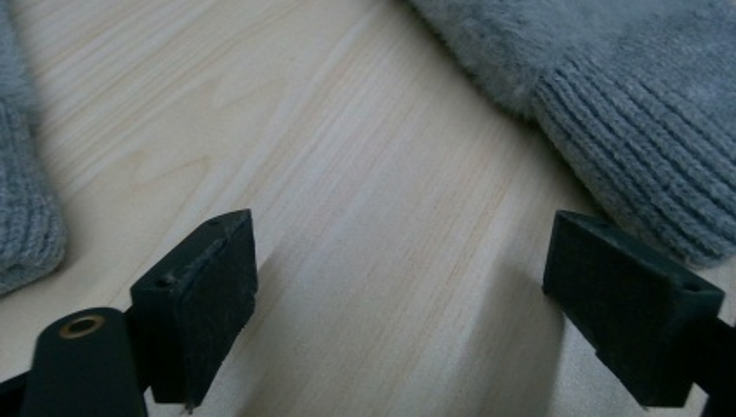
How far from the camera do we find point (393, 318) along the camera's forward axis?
0.335 ft

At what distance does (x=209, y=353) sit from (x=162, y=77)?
0.118 metres

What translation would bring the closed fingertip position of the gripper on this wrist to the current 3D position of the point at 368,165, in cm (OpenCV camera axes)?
(-0.9, -2.2, 1.1)

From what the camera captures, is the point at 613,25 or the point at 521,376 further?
the point at 613,25

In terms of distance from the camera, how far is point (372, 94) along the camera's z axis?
0.139 meters

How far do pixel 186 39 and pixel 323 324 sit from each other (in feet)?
0.420

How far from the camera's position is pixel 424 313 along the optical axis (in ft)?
0.337

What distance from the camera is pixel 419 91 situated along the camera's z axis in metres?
0.140

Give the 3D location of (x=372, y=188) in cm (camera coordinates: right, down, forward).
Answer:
(0.1, -0.6, 12.1)

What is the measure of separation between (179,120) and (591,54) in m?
0.139

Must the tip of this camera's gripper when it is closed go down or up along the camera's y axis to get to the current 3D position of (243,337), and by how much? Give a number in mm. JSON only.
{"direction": "down", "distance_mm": 27}

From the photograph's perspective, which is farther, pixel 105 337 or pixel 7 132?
pixel 7 132

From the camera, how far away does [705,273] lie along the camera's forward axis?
4.06 inches

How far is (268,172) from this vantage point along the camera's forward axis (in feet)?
0.404

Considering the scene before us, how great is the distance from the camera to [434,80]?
0.143 metres

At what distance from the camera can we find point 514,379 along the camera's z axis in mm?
95

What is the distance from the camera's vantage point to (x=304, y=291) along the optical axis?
0.105 meters

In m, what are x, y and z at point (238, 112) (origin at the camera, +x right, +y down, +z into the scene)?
(-0.046, -0.035, 0.135)

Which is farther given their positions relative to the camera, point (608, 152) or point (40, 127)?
point (40, 127)

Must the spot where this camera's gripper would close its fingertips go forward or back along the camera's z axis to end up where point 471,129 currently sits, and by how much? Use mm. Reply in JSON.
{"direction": "forward", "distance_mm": 18}

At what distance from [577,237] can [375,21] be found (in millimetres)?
123

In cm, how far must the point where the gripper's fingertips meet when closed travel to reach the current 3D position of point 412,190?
1.6

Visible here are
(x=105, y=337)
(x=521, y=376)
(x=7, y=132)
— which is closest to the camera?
(x=105, y=337)

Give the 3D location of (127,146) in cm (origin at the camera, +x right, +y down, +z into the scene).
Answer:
(-8.2, -2.1, 12.7)

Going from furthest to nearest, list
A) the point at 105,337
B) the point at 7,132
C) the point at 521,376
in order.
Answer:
1. the point at 7,132
2. the point at 521,376
3. the point at 105,337

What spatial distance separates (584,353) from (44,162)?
175 millimetres

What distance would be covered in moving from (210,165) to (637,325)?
4.74 inches
